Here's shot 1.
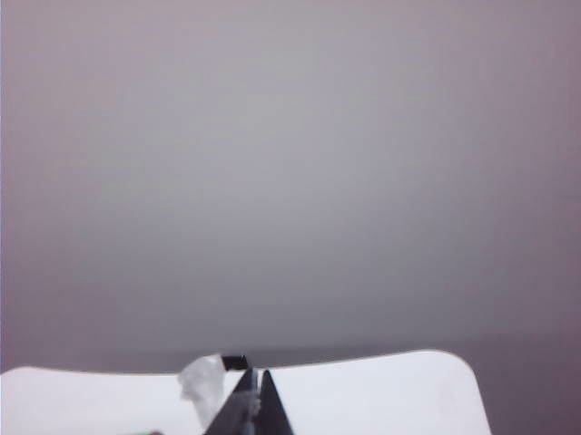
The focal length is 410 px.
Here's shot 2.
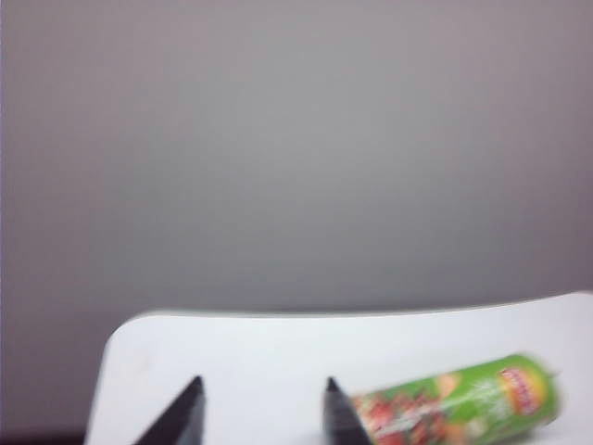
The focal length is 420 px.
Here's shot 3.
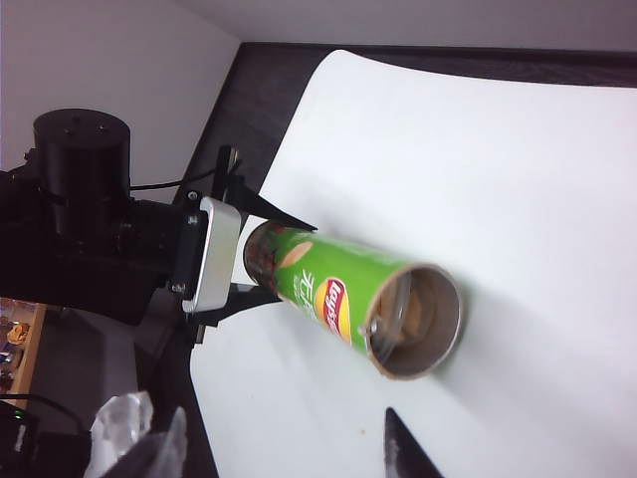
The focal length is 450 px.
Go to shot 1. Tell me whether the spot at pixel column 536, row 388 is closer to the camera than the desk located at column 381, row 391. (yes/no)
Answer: no
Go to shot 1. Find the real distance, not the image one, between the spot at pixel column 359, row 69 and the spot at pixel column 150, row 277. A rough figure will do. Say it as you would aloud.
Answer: sixty-five centimetres
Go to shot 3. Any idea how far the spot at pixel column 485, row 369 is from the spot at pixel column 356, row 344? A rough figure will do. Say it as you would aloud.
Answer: eight centimetres
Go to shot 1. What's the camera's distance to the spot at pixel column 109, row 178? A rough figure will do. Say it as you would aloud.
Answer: eighty-seven centimetres
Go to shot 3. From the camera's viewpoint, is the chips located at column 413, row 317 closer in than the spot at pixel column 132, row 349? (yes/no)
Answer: yes
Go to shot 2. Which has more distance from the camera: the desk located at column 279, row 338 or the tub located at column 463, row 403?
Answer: the desk
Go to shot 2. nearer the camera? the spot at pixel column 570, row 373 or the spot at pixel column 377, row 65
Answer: the spot at pixel column 570, row 373
